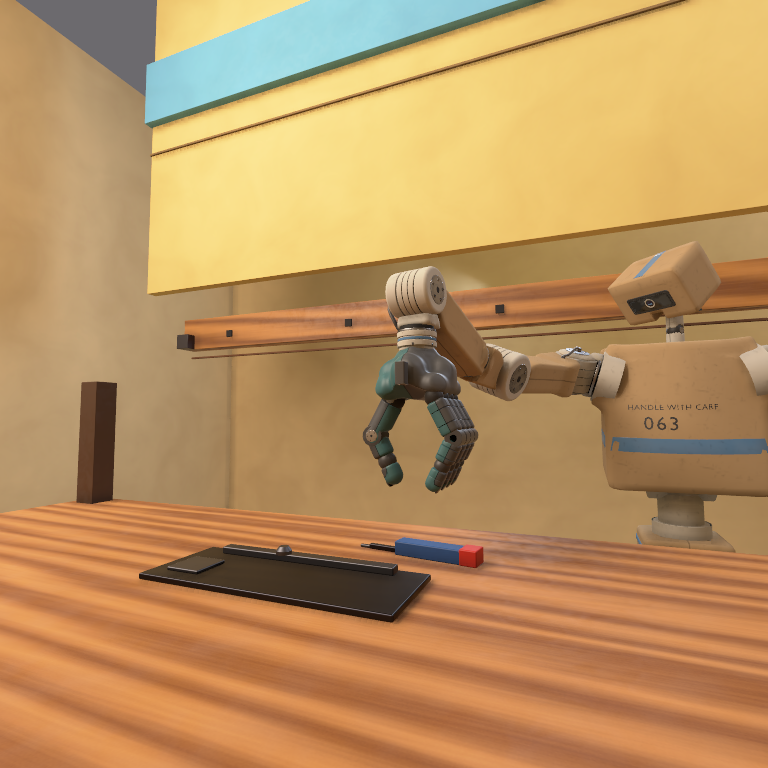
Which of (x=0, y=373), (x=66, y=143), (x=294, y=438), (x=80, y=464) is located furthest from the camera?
(x=294, y=438)

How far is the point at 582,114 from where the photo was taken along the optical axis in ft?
5.009

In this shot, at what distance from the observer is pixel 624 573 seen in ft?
1.957

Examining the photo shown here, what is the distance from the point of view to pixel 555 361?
110.4 cm

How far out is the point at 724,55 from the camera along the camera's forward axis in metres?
1.385

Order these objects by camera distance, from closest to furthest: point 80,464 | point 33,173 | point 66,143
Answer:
1. point 80,464
2. point 33,173
3. point 66,143

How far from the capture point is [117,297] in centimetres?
258.0

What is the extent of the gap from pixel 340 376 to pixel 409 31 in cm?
187.2

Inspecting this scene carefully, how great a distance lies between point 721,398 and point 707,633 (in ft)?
2.609

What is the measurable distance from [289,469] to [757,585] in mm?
2856

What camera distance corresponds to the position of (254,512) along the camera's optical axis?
0.995 metres

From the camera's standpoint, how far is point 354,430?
3007mm

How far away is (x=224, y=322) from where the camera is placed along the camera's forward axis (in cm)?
195.9

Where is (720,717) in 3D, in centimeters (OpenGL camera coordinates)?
(22.3, -22.1, -31.0)

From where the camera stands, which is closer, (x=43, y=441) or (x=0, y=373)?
(x=0, y=373)

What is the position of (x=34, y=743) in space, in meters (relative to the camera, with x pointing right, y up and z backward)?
(-0.215, -0.221, -0.288)

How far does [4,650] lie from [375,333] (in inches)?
54.49

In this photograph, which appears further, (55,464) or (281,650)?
(55,464)

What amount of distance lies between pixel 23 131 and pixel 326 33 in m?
1.479

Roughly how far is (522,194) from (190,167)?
1532mm

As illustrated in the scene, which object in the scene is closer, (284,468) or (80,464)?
(80,464)

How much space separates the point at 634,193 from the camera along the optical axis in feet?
4.766

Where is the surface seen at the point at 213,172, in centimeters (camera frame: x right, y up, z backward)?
(-77.1, 95.6, -211.7)
